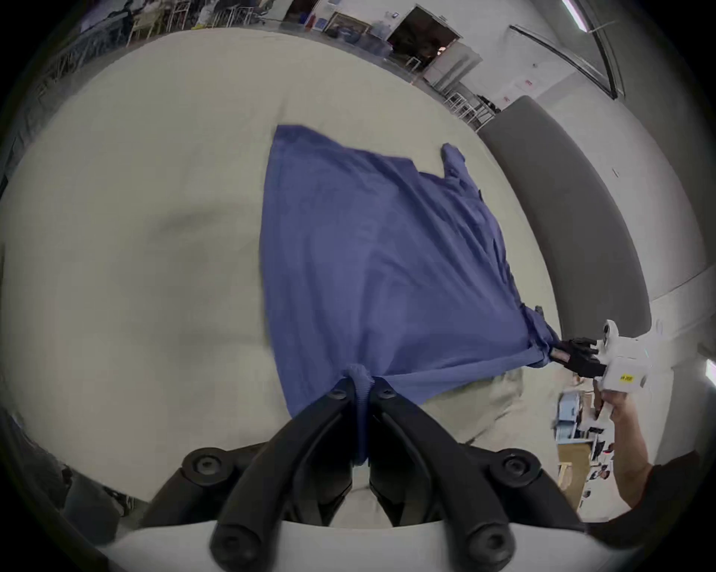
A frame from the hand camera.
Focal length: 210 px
distant one of point [397, 162], point [480, 180]: point [480, 180]
less depth (point [314, 109] vs point [539, 288]): point [314, 109]
point [422, 119]-point [397, 157] closer to camera: point [397, 157]
real distance point [314, 109] to point [480, 180] (mm): 592
camera-to-point [375, 120] distance (mm): 387
